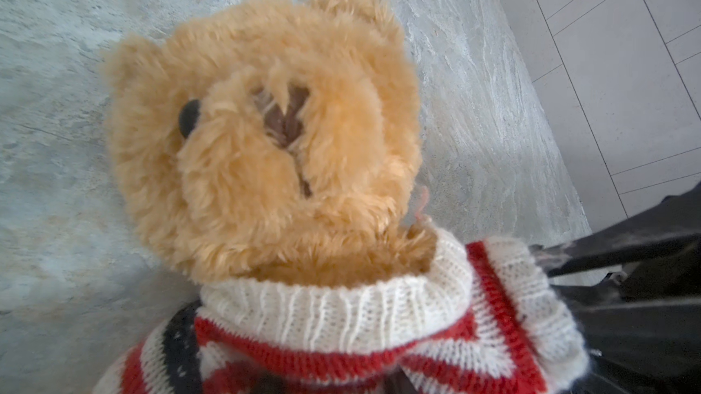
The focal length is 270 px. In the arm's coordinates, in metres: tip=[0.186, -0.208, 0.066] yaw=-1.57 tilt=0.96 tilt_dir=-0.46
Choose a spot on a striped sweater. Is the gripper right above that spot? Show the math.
Striped sweater: at (493, 393)
Going straight down, the gripper lands at: (265, 361)
Gap right in the image: about 0.037 m
Gap up in the image: about -0.003 m
Image right, in the arm's axes = (cos(yaw), sin(yaw)) = (cos(-1.57), sin(-1.57)) = (0.001, -1.000)
Image up, in the arm's axes = (-sin(yaw), cos(yaw)) = (1.000, 0.001)
Move = gap right * image right + gap up * image up = 0.037 * (0.001, -1.000) + (-0.003) * (1.000, 0.001) = (-0.003, -0.037) m
Goal = tip + move = (0.186, -0.208) + (-0.003, -0.037) = (0.183, -0.245) m
Distance to move = sqrt((-0.003)^2 + (-0.037)^2) = 0.037 m
Lined up (within 0.02 m)? 0.037 >= 0.02, so no
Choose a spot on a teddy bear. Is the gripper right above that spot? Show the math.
Teddy bear: at (264, 140)
Going straight down, the gripper lands at: (265, 361)
Gap right in the image: about -0.035 m
Gap up in the image: about 0.067 m
Image right, in the arm's axes = (cos(yaw), sin(yaw)) = (cos(-1.57), sin(-1.57)) = (0.001, -1.000)
Image up, in the arm's axes = (-sin(yaw), cos(yaw)) = (1.000, 0.001)
Move = gap right * image right + gap up * image up = -0.035 * (0.001, -1.000) + 0.067 * (1.000, 0.001) = (0.067, 0.035) m
Goal = tip + move = (0.186, -0.208) + (0.067, 0.035) = (0.253, -0.173) m
Distance to move = sqrt(0.067^2 + 0.035^2) = 0.076 m
Lined up (within 0.02 m)? 0.076 >= 0.02, so no
